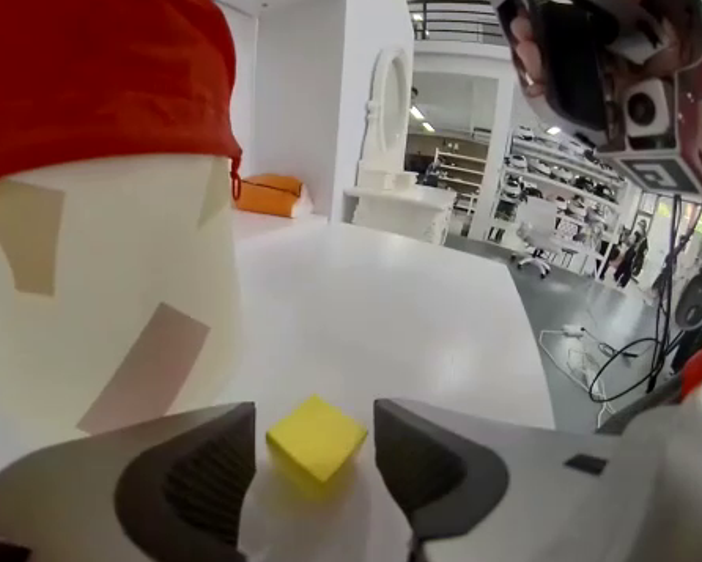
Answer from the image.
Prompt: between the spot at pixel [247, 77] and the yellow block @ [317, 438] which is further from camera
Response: The spot at pixel [247, 77]

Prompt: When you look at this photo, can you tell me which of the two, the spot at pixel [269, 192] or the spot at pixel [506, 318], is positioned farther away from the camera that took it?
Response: The spot at pixel [269, 192]

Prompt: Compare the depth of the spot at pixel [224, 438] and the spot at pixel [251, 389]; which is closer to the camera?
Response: The spot at pixel [224, 438]

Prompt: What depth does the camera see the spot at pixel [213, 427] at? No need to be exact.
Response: About 2 inches

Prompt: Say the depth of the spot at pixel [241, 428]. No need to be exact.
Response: About 3 inches

